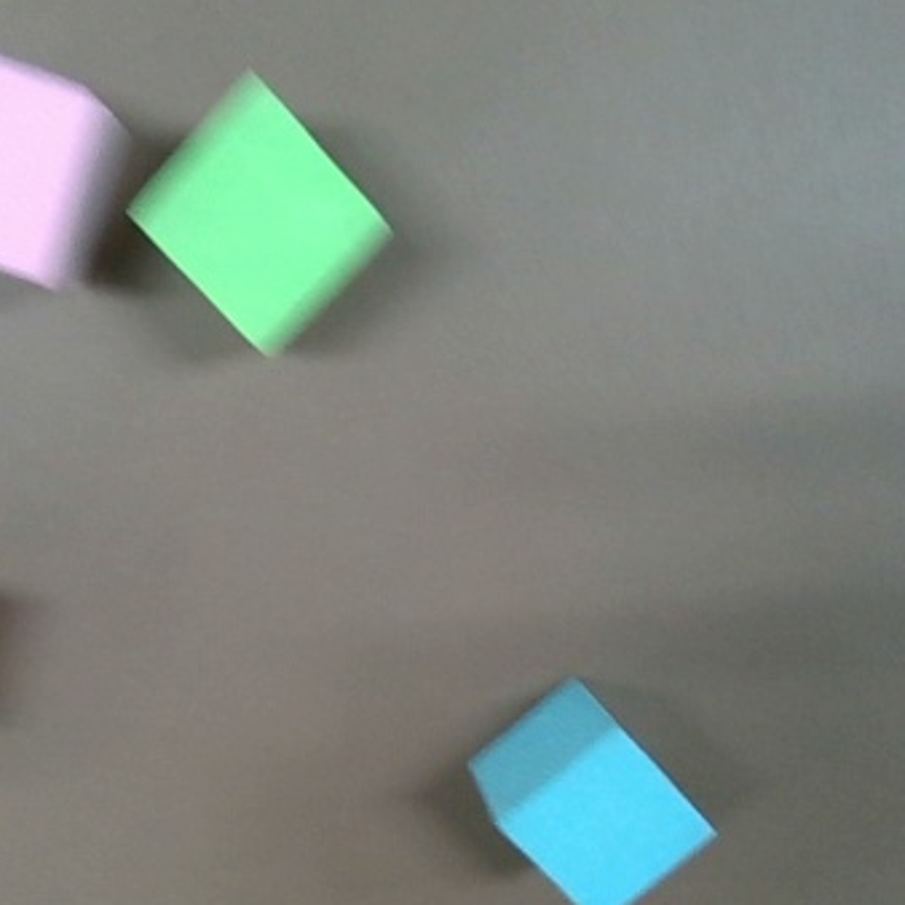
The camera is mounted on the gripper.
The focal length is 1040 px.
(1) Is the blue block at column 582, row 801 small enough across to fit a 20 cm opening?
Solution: yes
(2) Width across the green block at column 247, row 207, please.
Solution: It measures about 3 in.
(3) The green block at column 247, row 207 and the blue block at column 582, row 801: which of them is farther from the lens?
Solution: The more distant is the blue block.
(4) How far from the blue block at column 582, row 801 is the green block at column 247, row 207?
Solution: It comes to 10 in.
